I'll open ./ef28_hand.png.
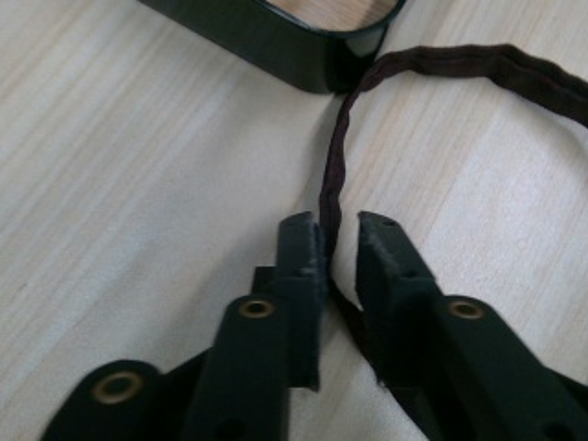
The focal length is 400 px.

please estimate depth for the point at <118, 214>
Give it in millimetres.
Approx. 116 mm
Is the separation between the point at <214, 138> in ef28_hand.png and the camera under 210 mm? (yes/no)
Yes
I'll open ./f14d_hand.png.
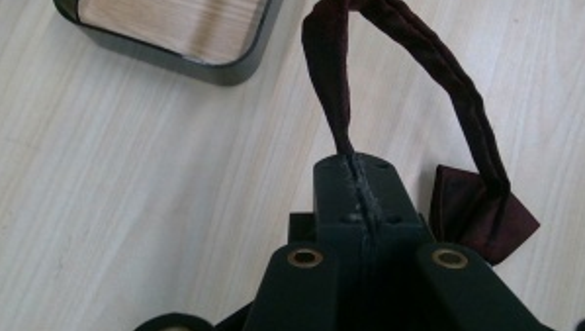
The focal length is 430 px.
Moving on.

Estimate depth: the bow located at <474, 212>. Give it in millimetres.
Approx. 200 mm
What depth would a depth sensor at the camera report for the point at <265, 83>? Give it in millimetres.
Approx. 226 mm
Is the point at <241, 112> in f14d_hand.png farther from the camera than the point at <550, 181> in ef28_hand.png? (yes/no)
Yes
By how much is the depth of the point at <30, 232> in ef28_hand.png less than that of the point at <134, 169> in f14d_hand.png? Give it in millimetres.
105 mm
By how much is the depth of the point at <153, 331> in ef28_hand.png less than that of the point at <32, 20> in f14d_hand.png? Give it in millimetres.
119 mm
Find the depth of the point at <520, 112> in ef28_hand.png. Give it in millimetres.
Approx. 128 mm
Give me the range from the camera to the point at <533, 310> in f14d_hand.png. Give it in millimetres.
Approx. 211 mm
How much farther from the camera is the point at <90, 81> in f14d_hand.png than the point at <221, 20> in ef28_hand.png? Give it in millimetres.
112 mm
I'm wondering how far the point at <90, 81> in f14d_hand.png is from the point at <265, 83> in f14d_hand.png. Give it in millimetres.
Approx. 90 mm
